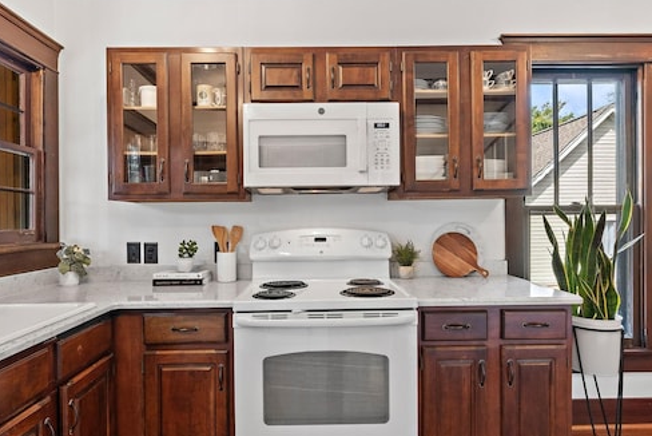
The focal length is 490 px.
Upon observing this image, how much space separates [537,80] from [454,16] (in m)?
0.63

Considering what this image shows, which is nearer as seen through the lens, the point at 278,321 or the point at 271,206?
the point at 278,321

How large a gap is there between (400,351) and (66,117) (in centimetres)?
224

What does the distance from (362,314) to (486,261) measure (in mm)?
1111

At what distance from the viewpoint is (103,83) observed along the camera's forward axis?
2810 millimetres

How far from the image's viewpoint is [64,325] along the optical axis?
65.0 inches

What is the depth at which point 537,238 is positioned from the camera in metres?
2.98

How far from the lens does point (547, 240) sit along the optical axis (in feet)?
9.78

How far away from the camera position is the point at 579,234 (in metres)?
2.47

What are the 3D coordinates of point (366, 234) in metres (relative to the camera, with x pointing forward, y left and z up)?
(2.70, -0.22, -0.09)

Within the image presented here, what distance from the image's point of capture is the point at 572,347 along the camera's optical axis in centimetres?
225

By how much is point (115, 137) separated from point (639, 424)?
3.31 m

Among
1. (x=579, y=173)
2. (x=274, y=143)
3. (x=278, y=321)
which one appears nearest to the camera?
(x=278, y=321)

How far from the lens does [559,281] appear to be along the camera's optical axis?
2.55 meters

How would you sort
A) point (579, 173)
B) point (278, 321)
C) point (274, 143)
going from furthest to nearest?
point (579, 173) → point (274, 143) → point (278, 321)

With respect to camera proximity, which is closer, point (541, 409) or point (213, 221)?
point (541, 409)

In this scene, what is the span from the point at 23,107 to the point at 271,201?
4.54 feet

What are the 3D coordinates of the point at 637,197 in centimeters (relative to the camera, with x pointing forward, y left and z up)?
(295, -183, 12)

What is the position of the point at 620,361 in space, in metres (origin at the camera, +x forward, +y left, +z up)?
(2.35, -1.40, -0.68)

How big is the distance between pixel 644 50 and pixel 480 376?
2.14m

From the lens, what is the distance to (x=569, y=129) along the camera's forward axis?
118 inches

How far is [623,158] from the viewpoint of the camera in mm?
2998

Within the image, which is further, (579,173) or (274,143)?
(579,173)
